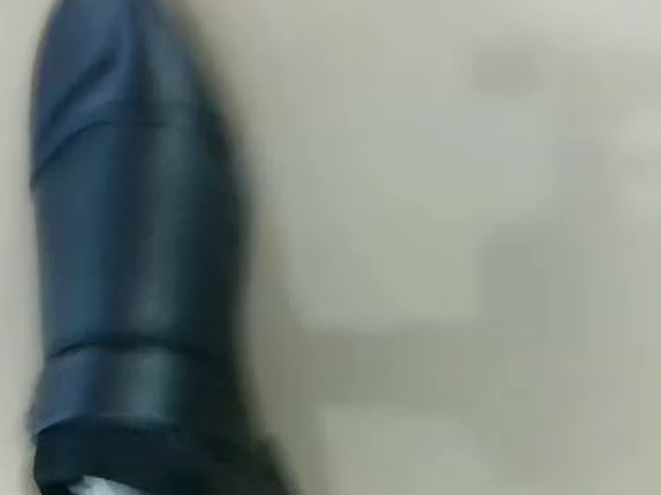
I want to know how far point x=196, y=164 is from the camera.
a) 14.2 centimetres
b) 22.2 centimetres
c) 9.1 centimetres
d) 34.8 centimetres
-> b
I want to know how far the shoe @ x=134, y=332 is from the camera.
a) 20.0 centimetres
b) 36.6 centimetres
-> a
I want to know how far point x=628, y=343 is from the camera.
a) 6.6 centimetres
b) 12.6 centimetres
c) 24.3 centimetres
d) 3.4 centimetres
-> c
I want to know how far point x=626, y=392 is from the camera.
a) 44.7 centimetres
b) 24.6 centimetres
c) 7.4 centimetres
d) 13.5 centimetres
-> b
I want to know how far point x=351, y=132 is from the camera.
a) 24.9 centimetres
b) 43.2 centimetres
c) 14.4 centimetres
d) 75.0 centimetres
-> a
